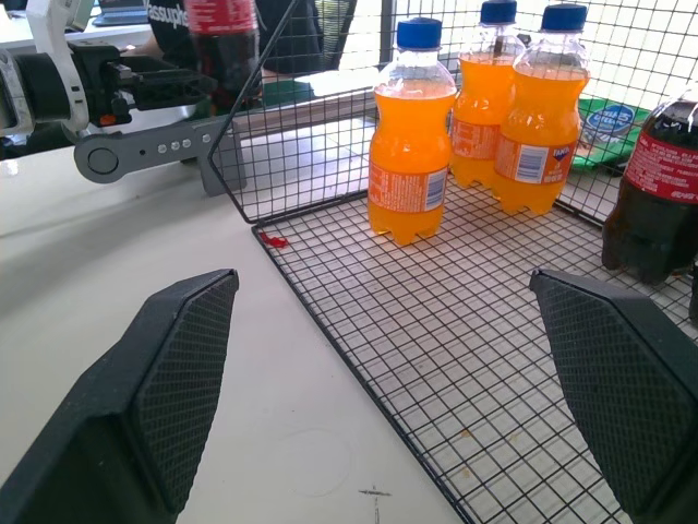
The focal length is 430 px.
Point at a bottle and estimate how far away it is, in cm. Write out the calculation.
Location: (416, 90)
Edges: (377, 128), (448, 134)
Span in the image = sqrt((448 - 377)^2 + (134 - 128)^2) = 71 px
True span: about 5.1 cm
Depth = focal length * true span / span in the image = 430 * 5.1 / 71 = 30.9 cm
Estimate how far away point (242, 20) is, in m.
0.39
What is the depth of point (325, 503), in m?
0.19
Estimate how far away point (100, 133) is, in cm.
35.2
